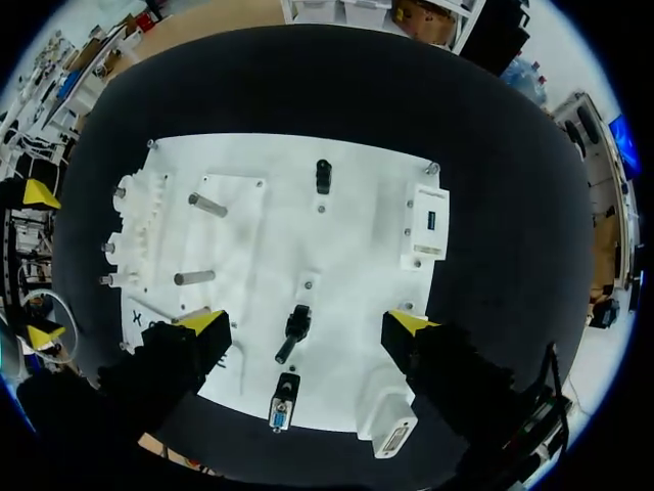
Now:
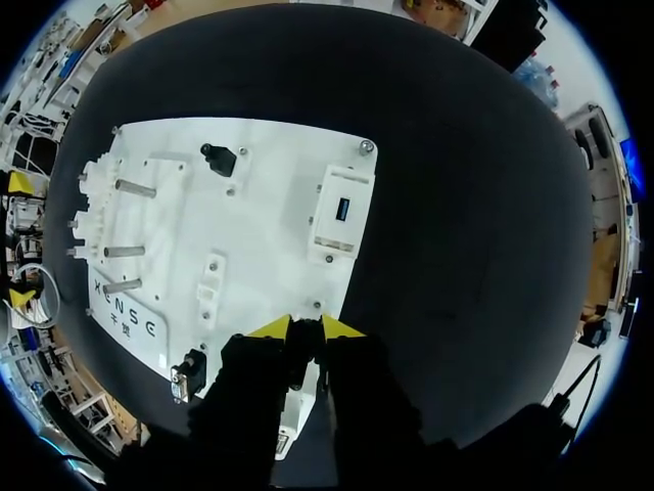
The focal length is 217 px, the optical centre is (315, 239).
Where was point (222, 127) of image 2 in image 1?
[299, 145]
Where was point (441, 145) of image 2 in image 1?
[479, 162]
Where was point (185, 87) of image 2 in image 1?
[234, 103]
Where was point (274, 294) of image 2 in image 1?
[371, 302]
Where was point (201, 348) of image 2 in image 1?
[292, 370]
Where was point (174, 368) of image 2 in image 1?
[276, 397]
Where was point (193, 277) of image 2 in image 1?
[280, 298]
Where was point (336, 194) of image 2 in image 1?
[425, 208]
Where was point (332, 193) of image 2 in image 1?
[422, 207]
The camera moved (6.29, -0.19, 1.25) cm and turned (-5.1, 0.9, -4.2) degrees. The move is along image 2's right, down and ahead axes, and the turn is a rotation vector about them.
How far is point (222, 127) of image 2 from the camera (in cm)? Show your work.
Match in image 1: (299, 145)
Lens distortion: too large to triangulate
Depth by eye: about 14.6 cm
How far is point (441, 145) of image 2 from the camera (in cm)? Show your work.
Match in image 1: (479, 162)
Lens distortion: too large to triangulate
Depth by eye: about 14.3 cm
